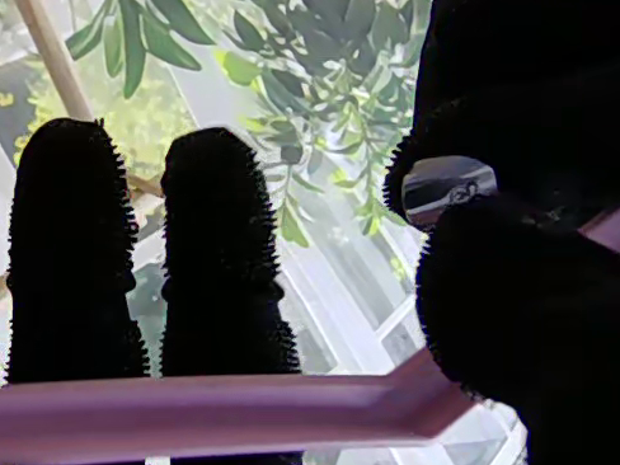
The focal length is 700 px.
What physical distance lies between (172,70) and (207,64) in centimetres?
3.9

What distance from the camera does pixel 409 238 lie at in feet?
2.441

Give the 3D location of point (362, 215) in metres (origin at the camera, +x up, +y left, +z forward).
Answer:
(0.017, -0.046, 0.712)

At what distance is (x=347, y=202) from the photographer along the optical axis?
0.703 m

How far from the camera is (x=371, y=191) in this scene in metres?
0.728

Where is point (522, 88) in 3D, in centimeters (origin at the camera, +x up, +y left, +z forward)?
(2.4, -3.4, 13.1)

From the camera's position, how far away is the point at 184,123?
0.610 m

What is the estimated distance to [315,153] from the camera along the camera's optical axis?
696mm

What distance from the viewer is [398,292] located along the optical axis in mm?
712

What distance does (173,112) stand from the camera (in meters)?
0.603

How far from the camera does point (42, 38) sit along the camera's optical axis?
0.353 meters

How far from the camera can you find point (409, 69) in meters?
0.769

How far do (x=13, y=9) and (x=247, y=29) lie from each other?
228 millimetres

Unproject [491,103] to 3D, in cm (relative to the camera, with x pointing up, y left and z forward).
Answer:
(2.2, -2.9, 13.0)

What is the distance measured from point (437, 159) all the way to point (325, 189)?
0.562 meters

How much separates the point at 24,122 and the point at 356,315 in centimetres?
34.6
